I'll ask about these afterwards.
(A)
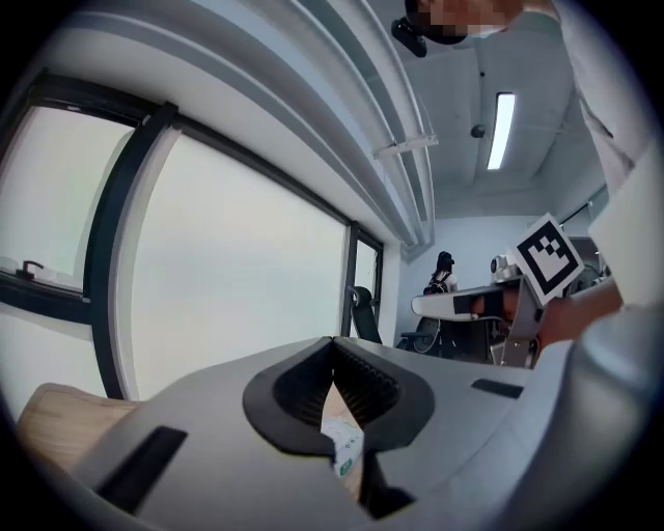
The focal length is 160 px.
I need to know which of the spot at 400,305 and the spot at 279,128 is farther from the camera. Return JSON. {"answer": "spot at 400,305"}
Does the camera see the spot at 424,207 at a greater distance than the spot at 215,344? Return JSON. {"answer": true}
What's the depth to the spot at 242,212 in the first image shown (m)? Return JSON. {"answer_m": 0.766}
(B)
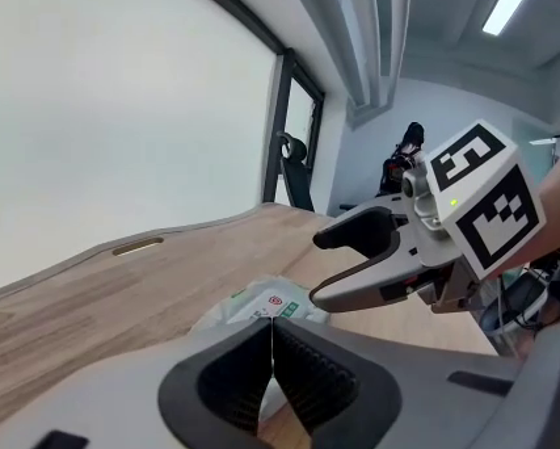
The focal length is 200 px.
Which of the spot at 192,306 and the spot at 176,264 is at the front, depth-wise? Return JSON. {"answer": "spot at 192,306"}
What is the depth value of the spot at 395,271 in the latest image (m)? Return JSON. {"answer_m": 0.127}
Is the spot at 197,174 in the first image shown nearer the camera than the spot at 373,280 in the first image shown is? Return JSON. {"answer": true}
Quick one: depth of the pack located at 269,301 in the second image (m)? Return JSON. {"answer_m": 0.234}
